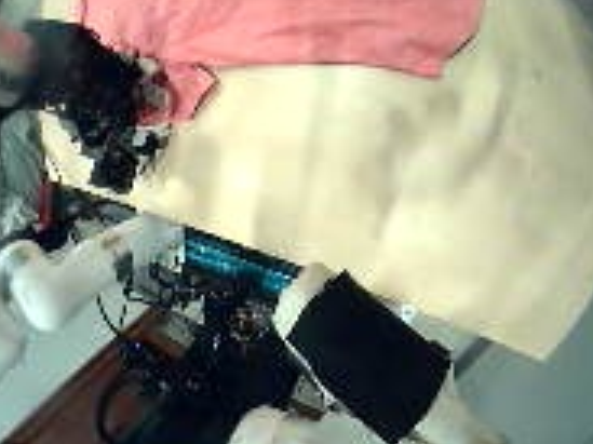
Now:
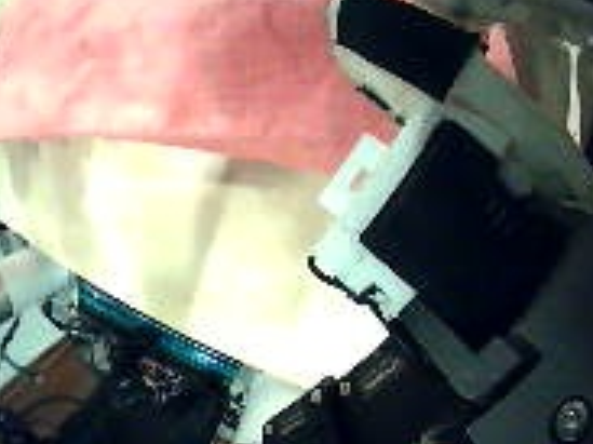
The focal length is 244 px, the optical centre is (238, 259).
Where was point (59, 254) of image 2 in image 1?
[168, 213]
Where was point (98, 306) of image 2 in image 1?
[203, 258]
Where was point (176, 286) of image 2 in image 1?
[287, 217]
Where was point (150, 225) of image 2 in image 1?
[265, 170]
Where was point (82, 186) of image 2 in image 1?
[200, 149]
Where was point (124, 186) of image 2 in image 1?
[241, 143]
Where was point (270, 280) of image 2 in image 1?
[364, 199]
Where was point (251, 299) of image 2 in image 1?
[349, 218]
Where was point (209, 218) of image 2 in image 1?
[313, 158]
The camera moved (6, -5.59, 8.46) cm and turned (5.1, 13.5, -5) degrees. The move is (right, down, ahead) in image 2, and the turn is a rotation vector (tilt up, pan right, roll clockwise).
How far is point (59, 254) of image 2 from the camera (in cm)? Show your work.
Match in image 1: (168, 213)
Lens distortion: too large to triangulate
Estimated depth: about 31.3 cm
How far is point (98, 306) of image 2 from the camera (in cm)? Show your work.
Match in image 1: (203, 258)
Lens distortion: too large to triangulate
Estimated depth: about 40.4 cm
